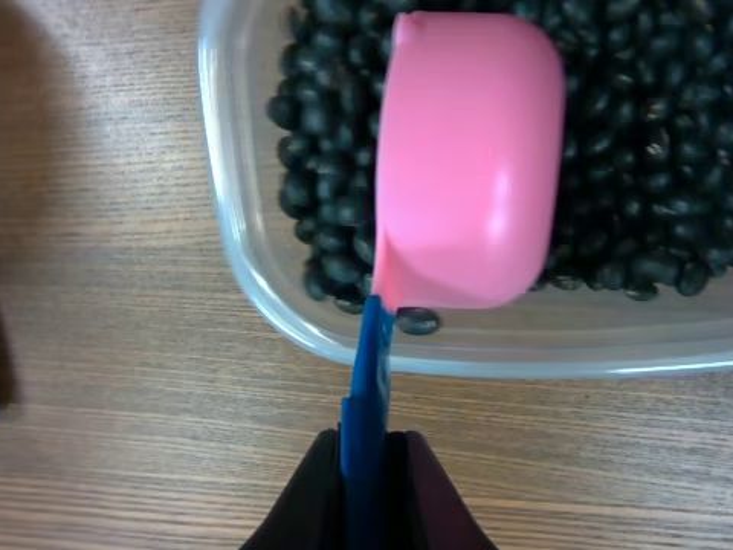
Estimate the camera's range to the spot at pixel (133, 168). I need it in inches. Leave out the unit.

8.2

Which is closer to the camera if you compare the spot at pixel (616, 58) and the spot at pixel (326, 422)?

spot at pixel (616, 58)

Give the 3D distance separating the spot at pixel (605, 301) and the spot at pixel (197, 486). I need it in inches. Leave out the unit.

8.3

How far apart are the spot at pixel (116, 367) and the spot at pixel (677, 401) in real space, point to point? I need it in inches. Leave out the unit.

9.8

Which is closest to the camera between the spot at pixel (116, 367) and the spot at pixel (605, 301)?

spot at pixel (605, 301)

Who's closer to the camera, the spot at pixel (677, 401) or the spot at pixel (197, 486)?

spot at pixel (677, 401)

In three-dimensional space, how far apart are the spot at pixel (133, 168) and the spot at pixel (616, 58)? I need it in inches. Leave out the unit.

7.2

